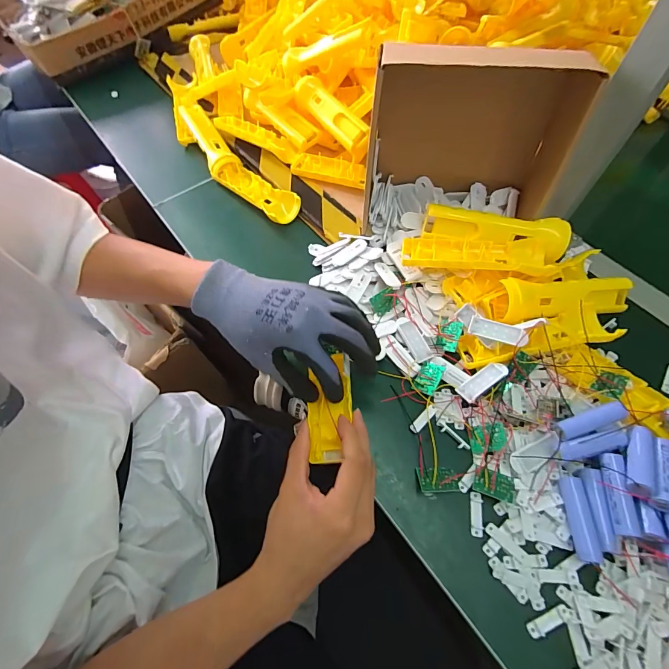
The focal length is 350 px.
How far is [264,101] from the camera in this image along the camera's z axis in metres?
0.557

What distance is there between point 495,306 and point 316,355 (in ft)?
0.751

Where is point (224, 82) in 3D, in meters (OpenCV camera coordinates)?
(-0.184, -0.423, 0.584)

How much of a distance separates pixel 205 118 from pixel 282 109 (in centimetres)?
14.0

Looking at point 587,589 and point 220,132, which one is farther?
point 220,132

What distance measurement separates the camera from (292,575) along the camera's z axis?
0.264m

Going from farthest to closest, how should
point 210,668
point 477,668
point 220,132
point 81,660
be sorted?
1. point 220,132
2. point 477,668
3. point 81,660
4. point 210,668

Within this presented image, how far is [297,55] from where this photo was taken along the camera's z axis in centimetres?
57.4

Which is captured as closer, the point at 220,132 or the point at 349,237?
the point at 349,237

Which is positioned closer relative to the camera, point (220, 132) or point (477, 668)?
point (477, 668)

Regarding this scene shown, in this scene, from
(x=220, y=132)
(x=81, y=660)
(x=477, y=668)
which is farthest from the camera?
(x=220, y=132)

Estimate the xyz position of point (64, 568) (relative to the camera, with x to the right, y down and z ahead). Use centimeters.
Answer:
(-23.3, 20.1, 30.1)

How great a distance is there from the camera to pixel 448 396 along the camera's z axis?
0.374 metres

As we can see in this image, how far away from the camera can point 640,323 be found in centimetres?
40.3

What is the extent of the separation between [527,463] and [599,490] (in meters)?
0.057

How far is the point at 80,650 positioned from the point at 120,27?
3.271ft

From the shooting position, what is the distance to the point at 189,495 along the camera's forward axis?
16.27 inches

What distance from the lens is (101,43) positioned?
693mm

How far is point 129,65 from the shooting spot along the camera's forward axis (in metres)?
0.734

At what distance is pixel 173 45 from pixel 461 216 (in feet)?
2.576

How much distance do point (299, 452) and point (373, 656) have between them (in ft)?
0.996

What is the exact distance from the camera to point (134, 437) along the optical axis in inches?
16.82

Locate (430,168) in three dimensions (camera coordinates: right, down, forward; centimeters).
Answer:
(12.3, -21.2, 44.5)
